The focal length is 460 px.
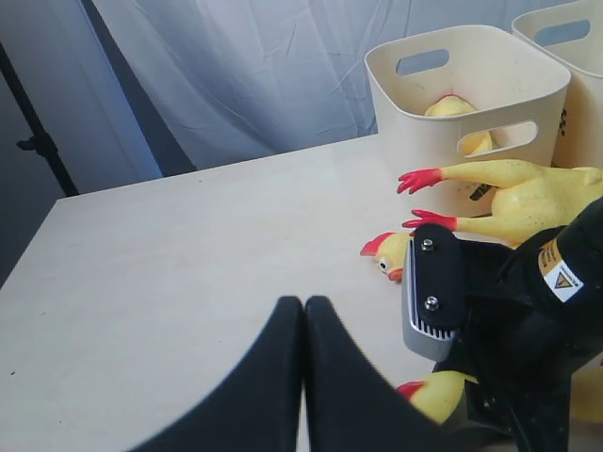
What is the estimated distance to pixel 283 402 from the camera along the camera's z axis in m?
0.071

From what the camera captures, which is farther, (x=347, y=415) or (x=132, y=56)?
(x=132, y=56)

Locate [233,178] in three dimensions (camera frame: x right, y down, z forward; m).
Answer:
(-0.105, -0.041, 0.724)

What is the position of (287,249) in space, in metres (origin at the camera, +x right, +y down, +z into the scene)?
(-0.015, 0.054, 0.565)

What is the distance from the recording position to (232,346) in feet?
1.528

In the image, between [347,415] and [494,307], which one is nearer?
[347,415]

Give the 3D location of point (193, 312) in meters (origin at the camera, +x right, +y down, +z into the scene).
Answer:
(-0.117, 0.119, 0.512)

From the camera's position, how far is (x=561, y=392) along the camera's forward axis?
0.775 ft

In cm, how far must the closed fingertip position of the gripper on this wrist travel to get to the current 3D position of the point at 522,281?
15.6

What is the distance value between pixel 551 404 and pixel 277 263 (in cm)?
35.1

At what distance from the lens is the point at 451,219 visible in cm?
43.1

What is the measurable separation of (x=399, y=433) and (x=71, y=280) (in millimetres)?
624

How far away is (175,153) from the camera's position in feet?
3.635

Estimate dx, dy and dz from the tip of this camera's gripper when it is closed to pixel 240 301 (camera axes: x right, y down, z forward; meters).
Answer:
(-0.067, 0.075, 0.391)

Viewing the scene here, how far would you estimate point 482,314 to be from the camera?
0.795 feet

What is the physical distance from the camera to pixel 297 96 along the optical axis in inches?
34.85

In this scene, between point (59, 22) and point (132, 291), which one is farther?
point (59, 22)

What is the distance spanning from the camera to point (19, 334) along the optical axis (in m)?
0.539

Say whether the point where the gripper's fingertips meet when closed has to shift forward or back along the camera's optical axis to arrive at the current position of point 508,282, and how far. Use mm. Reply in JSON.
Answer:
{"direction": "forward", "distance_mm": 119}

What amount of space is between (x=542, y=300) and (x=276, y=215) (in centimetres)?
43.2

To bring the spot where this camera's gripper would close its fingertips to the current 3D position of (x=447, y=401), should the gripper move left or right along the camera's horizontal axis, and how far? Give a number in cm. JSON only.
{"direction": "right", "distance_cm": 7.7}

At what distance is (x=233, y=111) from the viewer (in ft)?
3.215

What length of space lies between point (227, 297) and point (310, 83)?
48.4cm

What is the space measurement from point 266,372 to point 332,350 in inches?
0.56

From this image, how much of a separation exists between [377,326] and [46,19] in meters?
0.892

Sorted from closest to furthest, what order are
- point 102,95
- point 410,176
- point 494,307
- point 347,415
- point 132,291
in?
point 347,415
point 494,307
point 410,176
point 132,291
point 102,95

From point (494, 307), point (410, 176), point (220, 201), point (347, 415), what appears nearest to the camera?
point (347, 415)
